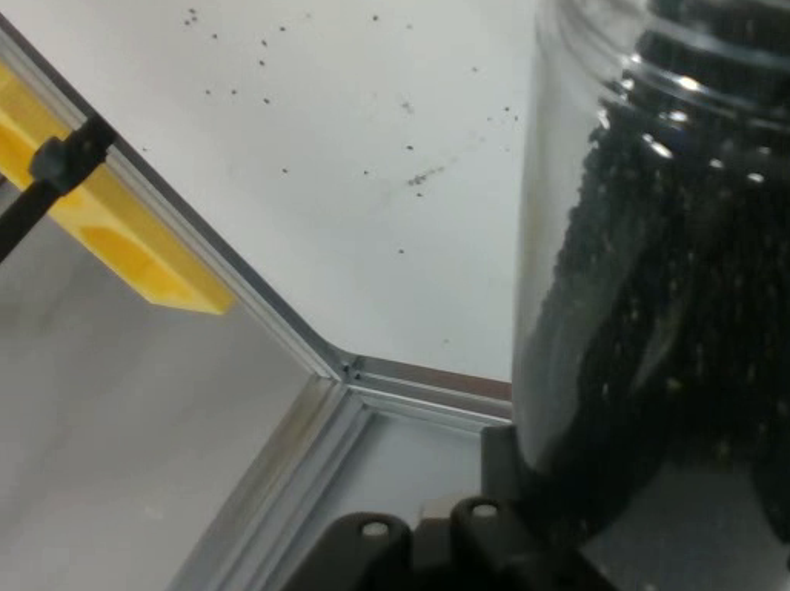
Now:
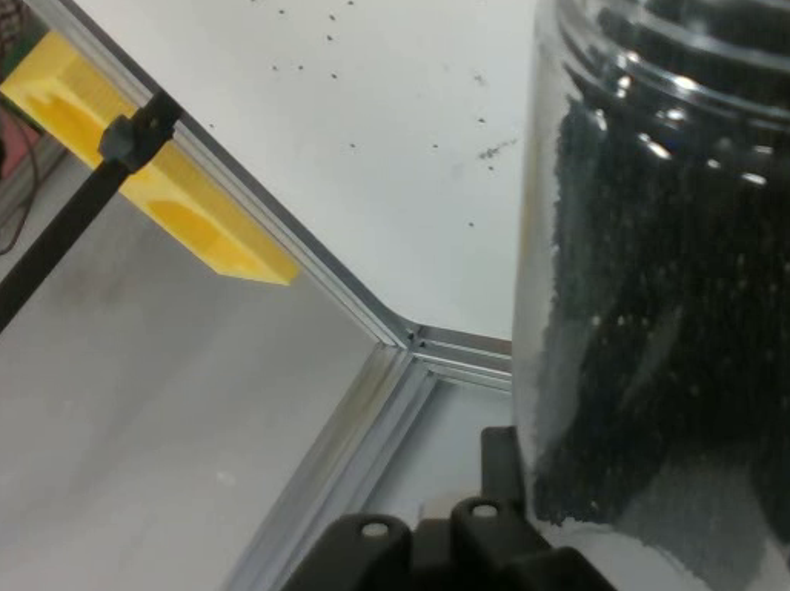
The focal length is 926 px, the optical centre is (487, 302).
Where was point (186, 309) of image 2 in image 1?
[117, 339]
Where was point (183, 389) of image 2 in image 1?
[111, 421]
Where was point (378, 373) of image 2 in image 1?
[312, 406]
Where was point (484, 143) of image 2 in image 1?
[413, 170]
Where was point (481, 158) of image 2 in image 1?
[410, 185]
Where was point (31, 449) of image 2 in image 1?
out of view
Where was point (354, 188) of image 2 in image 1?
[286, 214]
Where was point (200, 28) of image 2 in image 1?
[134, 50]
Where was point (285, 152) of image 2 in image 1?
[217, 177]
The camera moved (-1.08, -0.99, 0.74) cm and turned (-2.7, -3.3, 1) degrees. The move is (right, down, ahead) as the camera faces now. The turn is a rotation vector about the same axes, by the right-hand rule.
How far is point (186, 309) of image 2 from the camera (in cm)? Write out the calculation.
In image 1: (117, 339)
Lens distortion: small
Corrected for the turn = (117, 339) rotated by (2.7, 3.3, -1) degrees = (178, 301)
Shift in x = 178 - 186 = -8 px, too small to triangulate
Depth by eye: about 130.9 cm
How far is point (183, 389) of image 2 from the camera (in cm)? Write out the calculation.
In image 1: (111, 421)
Lens distortion: small
Corrected for the turn = (111, 421) rotated by (2.7, 3.3, -1) degrees = (175, 381)
Shift in x = 175 - 183 = -8 px, too small to triangulate
Depth by eye: about 122.2 cm
